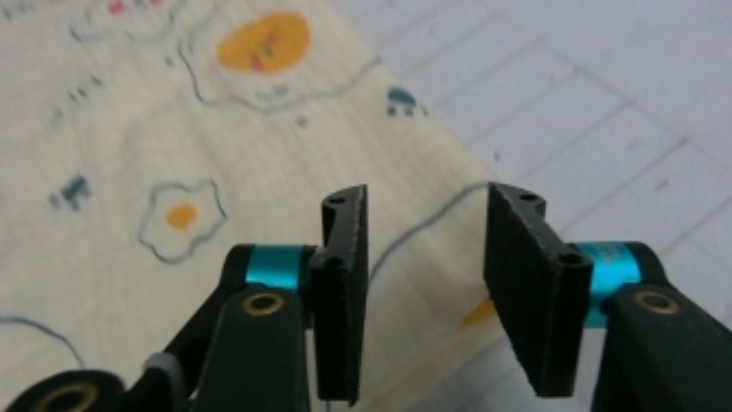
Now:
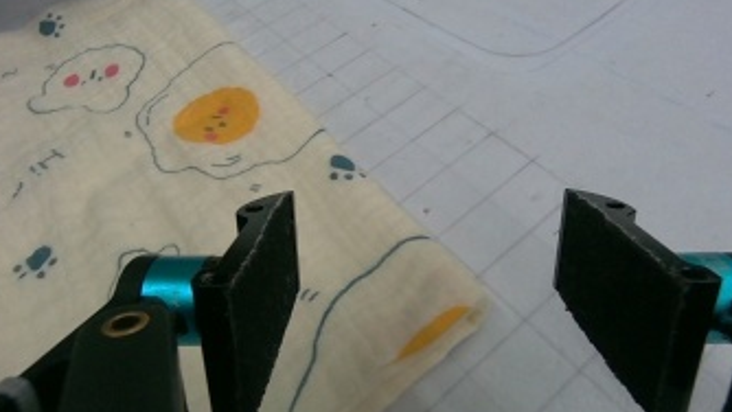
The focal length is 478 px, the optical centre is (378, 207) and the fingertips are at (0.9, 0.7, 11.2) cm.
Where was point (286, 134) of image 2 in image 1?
[338, 64]
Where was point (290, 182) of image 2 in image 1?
[341, 118]
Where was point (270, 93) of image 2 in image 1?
[323, 18]
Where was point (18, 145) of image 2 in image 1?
[60, 72]
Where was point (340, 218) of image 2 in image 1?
[397, 158]
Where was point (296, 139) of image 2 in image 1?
[350, 69]
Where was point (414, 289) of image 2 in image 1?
[481, 246]
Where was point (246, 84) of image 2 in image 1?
[297, 9]
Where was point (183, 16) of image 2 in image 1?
out of view
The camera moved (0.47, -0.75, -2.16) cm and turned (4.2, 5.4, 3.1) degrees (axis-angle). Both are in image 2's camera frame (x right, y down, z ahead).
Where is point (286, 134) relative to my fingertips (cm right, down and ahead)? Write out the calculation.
Same point in image 1: (338, 64)
Lens distortion: small
Without the rotation = (338, 64) rotated by (-4.2, -5.4, -3.1) degrees = (287, 103)
Shift in y = 103 - 134 = -31 px
Pixels from centre = 103 - 207 = -104 px
Depth = (focal length × move down - pixels from centre × move ahead) / shift = (478 × (-0.75) - (-104) × (-2.16)) / (-31) = (-358.5 - 224.64) / (-31) = -583.14 / (-31) = 18.8 cm
Right of the camera = (x - centre x) × depth / focal length = (286 - 378) × 18.8 / 478 = -3.6 cm
Down from the camera = (y - centre y) × depth / focal length = (134 - 207) × 18.8 / 478 = -2.9 cm
From the fingertips = (right, down, depth) - fingertips = (-3.6, -2.9, 18.8) - (0.9, 0.7, 11.2) = (-4.5, -3.6, 7.6) cm
Between the fingers? no
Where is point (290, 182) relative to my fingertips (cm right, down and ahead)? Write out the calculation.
Same point in image 1: (341, 118)
Lens distortion: small
Without the rotation = (341, 118) rotated by (-4.2, -5.4, -3.1) degrees = (292, 156)
Shift in y = 156 - 182 = -26 px
Pixels from centre = 156 - 207 = -51 px
Depth = (focal length × move down - pixels from centre × move ahead) / shift = (478 × (-0.75) - (-51) × (-2.16)) / (-26) = (-358.5 - 110.16) / (-26) = -468.66 / (-26) = 18.0 cm
Right of the camera = (x - centre x) × depth / focal length = (290 - 378) × 18.0 / 478 = -3.3 cm
Down from the camera = (y - centre y) × depth / focal length = (182 - 207) × 18.0 / 478 = -0.9 cm
From the fingertips = (right, down, depth) - fingertips = (-3.3, -0.9, 18.0) - (0.9, 0.7, 11.2) = (-4.2, -1.6, 6.8) cm
Between the fingers? no
